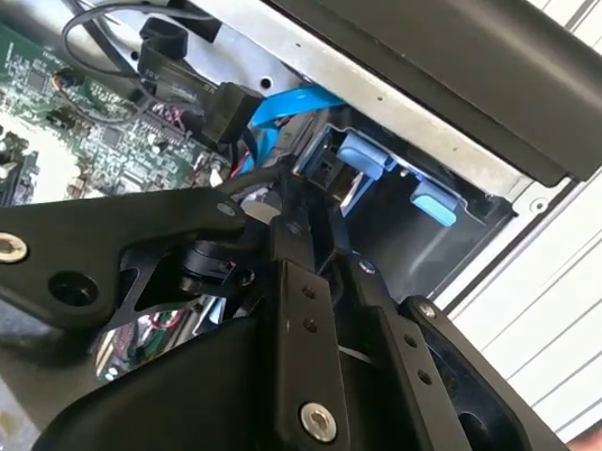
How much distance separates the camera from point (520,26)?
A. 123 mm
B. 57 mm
A
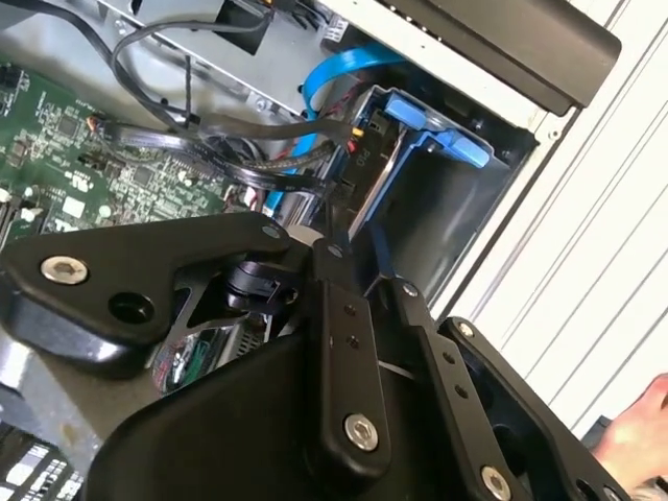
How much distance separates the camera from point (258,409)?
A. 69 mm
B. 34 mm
A
